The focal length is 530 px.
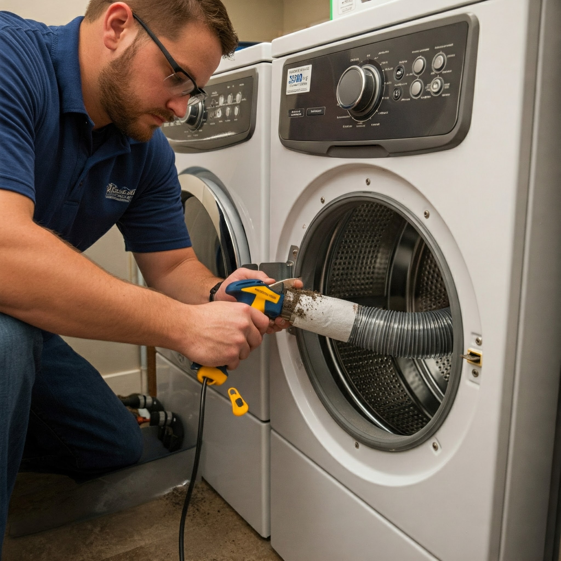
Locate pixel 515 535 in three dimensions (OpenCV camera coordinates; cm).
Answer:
(30, 33, 68)

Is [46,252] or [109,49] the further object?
[109,49]

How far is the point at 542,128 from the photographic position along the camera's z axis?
1.98 feet

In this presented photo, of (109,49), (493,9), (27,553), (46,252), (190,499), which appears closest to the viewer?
(493,9)

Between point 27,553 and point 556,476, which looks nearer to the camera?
point 556,476

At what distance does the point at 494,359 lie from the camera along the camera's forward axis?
2.07 ft

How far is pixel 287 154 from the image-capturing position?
92 centimetres

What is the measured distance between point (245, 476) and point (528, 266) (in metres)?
0.80

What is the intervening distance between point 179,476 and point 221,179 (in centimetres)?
77

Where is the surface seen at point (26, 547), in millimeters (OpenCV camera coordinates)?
(-543, 572, 1130)

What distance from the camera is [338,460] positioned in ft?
2.87

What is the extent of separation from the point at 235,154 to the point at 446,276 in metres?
0.55

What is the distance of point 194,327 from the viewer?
817mm

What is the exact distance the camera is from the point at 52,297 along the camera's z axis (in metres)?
0.71

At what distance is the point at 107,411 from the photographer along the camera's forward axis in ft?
3.80

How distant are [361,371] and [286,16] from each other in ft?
4.87

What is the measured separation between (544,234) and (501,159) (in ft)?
0.37

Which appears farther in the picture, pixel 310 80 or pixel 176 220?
pixel 176 220

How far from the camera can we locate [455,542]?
70 centimetres

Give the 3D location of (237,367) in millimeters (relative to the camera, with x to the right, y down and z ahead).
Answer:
(-90, 182, 1109)

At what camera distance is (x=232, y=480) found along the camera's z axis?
1.23 meters

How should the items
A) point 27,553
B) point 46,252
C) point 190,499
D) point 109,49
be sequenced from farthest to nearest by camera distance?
1. point 190,499
2. point 27,553
3. point 109,49
4. point 46,252

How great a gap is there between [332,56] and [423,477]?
2.08 ft
